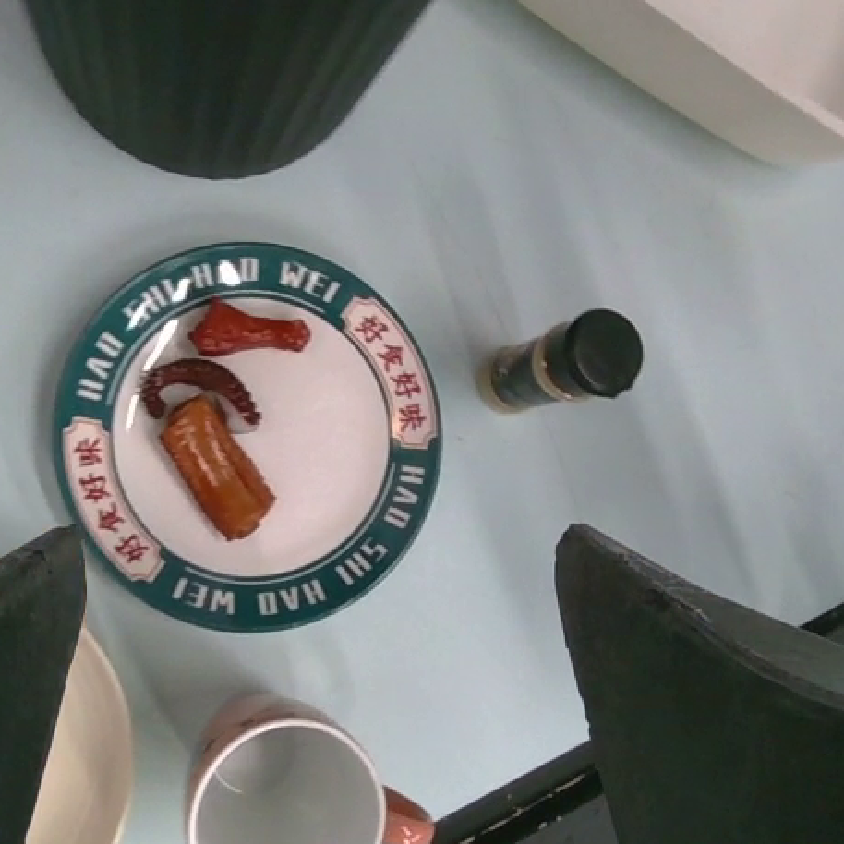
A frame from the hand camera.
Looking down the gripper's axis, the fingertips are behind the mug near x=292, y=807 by 3 centimeters.
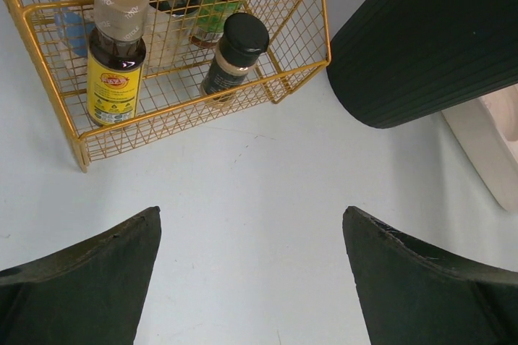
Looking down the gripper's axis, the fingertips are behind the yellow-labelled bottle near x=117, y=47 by 11 centimeters.
